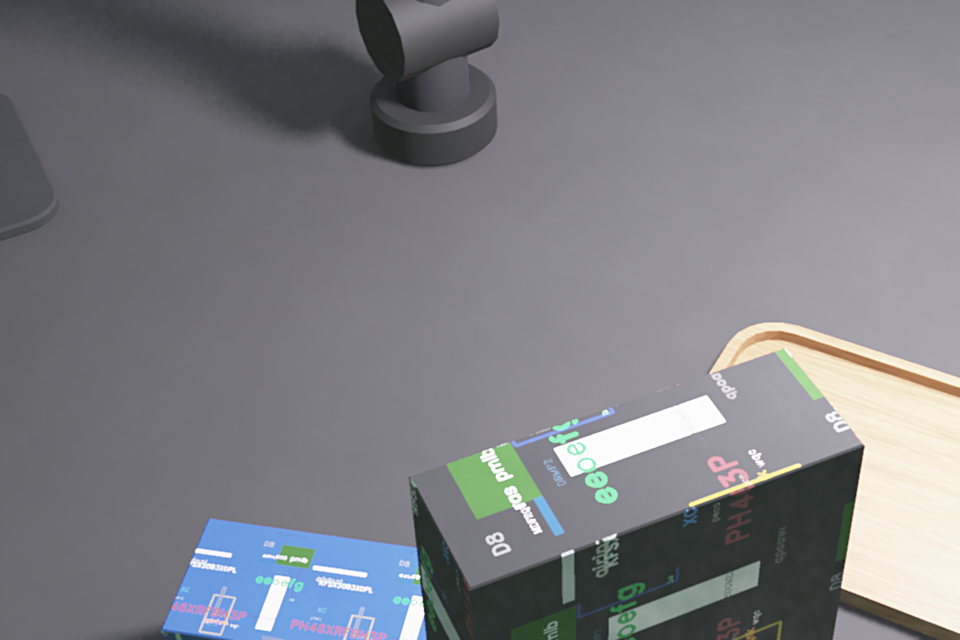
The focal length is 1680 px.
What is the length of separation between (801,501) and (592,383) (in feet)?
1.111

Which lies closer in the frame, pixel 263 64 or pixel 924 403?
pixel 924 403

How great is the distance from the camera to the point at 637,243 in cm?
109.5

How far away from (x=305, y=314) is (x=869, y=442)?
35.5 centimetres

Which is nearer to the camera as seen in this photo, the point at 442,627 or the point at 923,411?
the point at 442,627

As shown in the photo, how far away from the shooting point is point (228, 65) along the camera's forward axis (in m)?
1.266

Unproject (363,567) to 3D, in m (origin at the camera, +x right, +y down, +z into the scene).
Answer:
(-0.056, 0.120, 0.813)

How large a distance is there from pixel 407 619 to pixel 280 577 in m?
0.068

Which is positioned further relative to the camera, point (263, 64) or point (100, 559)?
point (263, 64)

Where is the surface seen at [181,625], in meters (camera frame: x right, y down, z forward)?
(-0.141, 0.144, 0.792)

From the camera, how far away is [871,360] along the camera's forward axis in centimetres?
99.3

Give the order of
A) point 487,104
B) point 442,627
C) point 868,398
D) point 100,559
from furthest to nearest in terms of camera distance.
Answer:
point 487,104 → point 868,398 → point 100,559 → point 442,627

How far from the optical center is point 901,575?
2.903 ft

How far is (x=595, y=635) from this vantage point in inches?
26.49

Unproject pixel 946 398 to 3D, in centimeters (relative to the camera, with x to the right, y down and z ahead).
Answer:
(27.2, 4.6, 97.7)

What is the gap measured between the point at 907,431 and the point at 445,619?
0.385 m

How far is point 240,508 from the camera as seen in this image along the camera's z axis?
94.3cm

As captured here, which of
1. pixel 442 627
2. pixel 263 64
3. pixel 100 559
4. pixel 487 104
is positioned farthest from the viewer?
pixel 263 64

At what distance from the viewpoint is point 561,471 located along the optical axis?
661mm

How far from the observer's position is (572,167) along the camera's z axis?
1157 mm

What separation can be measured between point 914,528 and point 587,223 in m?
0.316

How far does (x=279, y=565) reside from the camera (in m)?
0.816

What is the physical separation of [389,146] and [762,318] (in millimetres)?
294
